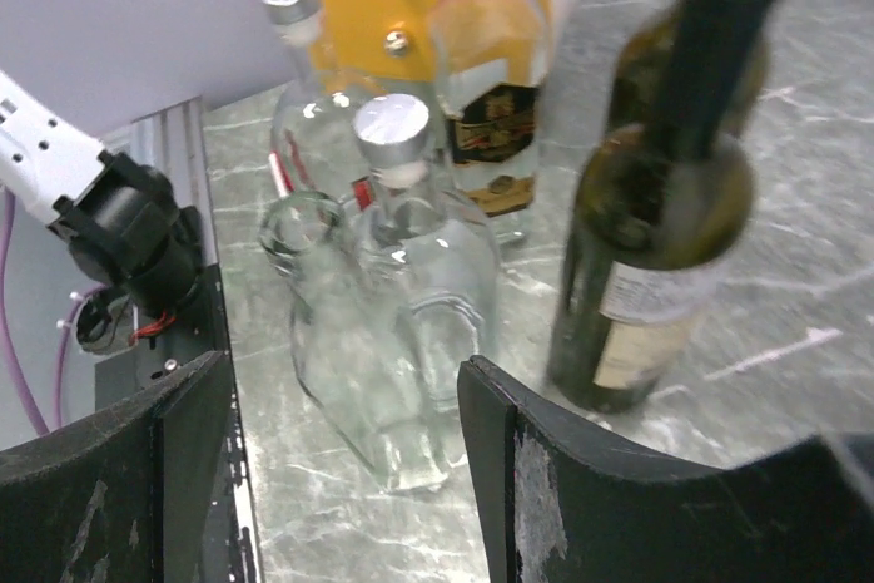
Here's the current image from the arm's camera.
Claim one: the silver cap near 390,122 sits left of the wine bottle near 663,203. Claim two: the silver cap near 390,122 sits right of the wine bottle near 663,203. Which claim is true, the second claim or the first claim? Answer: The first claim.
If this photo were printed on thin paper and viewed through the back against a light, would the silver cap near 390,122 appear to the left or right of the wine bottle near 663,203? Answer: Right.
